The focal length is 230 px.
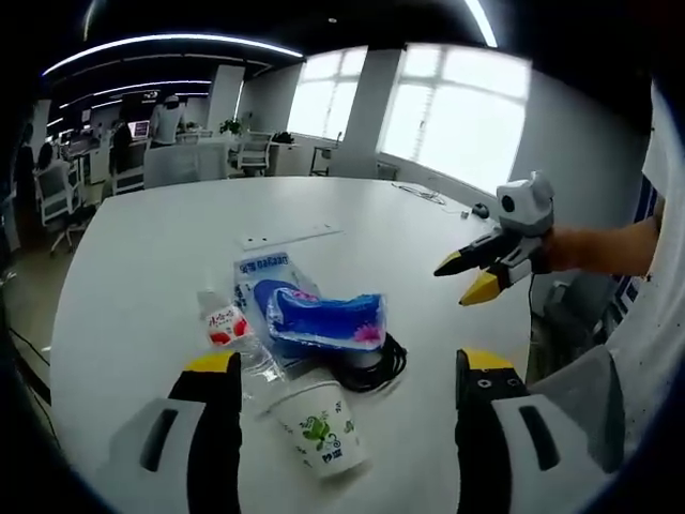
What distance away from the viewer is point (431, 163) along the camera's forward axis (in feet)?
7.889

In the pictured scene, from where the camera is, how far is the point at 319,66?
3176mm

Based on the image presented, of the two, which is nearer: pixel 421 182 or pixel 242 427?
pixel 242 427

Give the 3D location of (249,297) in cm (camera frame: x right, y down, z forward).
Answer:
(-14.8, 6.4, 31.1)

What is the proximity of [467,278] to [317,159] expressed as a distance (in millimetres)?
3086

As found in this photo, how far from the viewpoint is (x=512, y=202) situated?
228mm

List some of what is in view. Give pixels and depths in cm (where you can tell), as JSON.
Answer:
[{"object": "paper cup", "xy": [318, 426], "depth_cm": 14.0}, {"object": "flat blue-white packet", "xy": [263, 271], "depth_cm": 36.0}, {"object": "coiled black cable", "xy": [387, 362]}, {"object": "clear water bottle", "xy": [231, 332]}, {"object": "white table", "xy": [161, 257], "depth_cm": 33.0}, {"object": "blue wipes pack", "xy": [326, 322], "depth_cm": 25.7}]

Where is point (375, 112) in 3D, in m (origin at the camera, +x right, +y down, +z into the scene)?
(0.363, -1.944, 2.651)

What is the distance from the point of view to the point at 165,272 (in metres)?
0.304

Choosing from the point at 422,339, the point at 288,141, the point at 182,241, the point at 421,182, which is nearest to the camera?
the point at 422,339

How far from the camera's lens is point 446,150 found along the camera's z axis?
7.311ft

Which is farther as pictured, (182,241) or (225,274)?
(182,241)

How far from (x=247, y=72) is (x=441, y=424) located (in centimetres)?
714.0

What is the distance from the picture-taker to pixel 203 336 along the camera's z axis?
23.6 cm

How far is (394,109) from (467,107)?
1.009 meters

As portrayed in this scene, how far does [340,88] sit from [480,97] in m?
2.287

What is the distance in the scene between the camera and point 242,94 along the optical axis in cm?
506.4

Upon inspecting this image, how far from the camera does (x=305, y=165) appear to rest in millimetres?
3470
